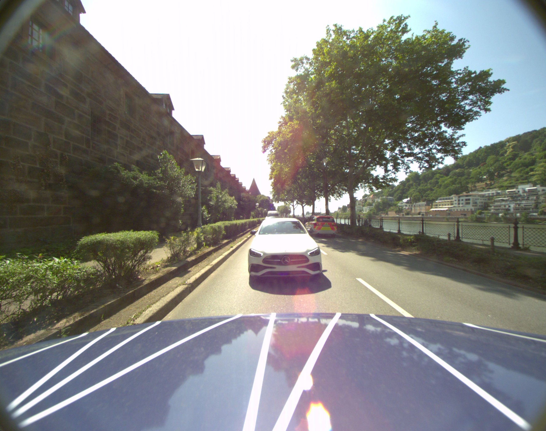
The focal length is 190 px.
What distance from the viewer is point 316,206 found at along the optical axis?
148ft

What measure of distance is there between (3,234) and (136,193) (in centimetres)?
389

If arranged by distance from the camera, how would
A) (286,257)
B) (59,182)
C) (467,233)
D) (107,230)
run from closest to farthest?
(286,257), (59,182), (107,230), (467,233)

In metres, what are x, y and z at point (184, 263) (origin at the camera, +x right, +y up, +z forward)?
(-2.55, -1.30, 5.43)

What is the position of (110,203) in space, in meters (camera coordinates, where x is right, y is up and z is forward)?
(-6.79, 0.58, 7.96)

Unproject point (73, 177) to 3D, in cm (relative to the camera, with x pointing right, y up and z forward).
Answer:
(-778, 157, 743)

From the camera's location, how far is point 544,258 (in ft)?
22.6

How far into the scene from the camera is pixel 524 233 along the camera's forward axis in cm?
787

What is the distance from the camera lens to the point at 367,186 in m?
31.8

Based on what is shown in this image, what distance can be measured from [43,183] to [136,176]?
2.86m

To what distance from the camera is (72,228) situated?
741 centimetres

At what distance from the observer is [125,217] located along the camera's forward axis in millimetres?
8289

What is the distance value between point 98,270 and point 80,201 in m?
6.15

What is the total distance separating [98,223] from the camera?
304 inches

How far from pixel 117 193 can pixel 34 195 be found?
2.33 metres

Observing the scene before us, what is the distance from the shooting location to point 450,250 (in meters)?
6.49

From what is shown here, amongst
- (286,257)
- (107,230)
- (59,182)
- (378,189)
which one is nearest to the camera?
(286,257)

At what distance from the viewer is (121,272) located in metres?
3.10

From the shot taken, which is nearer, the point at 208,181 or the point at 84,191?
the point at 84,191

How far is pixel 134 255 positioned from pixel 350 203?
64.7 ft

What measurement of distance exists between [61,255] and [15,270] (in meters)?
0.98

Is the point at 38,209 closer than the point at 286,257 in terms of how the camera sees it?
No
